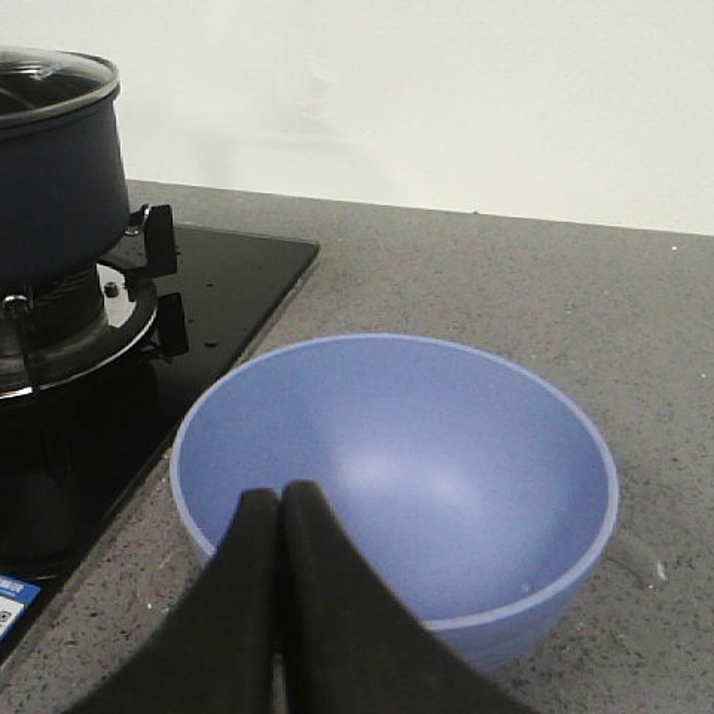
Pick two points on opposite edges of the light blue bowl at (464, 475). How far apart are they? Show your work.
True span ≈ 14.6 cm
Opposite edges: (203, 396), (596, 557)
Apparent span = √((596 - 203)² + (557 - 396)²) = 425 px
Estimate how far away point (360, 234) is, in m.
0.585
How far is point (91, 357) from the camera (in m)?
0.422
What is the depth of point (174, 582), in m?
0.300
